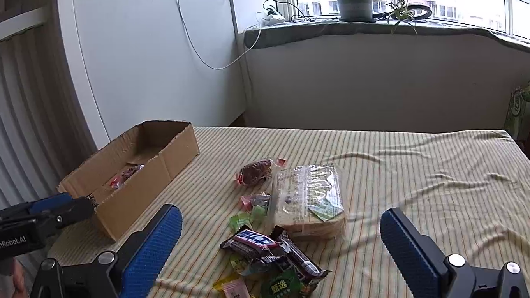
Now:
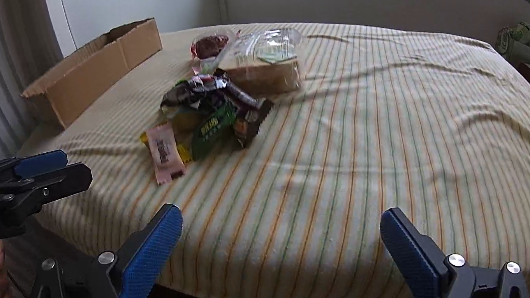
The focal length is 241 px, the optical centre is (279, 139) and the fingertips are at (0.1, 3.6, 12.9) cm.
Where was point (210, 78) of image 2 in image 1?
[275, 243]
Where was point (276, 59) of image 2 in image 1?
[327, 215]
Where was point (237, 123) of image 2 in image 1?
[303, 287]
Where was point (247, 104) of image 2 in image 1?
[311, 274]
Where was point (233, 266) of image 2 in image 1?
out of view
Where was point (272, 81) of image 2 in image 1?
[323, 236]
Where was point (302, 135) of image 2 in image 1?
[349, 287]
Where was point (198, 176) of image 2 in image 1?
out of view
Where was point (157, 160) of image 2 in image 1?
out of view
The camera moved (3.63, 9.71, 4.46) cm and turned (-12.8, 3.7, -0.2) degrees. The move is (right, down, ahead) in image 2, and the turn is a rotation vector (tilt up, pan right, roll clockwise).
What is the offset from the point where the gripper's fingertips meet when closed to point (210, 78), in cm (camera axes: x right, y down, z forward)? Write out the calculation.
Same point in image 1: (275, 243)
Lens distortion: too large to triangulate
Depth ≈ 18.1 cm
Right of the camera ≈ -5.4 cm
Down from the camera ≈ -4.9 cm
From the fingertips = (right, down, depth) − fingertips = (-5.4, -4.9, 18.1) − (0.1, 3.6, 12.9) = (-5.5, -8.5, 5.2) cm
Would the fingertips close on that exact spot? no
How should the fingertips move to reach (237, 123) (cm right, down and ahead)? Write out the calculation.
Same point in image 1: (303, 287)
Lens distortion: too large to triangulate
Depth ≈ 16.4 cm
Right of the camera = (x − centre x) × depth / focal length = (237 − 279) × 16.4 / 241 = -2.9 cm
Down from the camera = (y − centre y) × depth / focal length = (123 − 139) × 16.4 / 241 = -1.1 cm
From the fingertips = (right, down, depth) − fingertips = (-2.9, -1.1, 16.4) − (0.1, 3.6, 12.9) = (-3.0, -4.7, 3.5) cm
Would the fingertips close on that exact spot? no
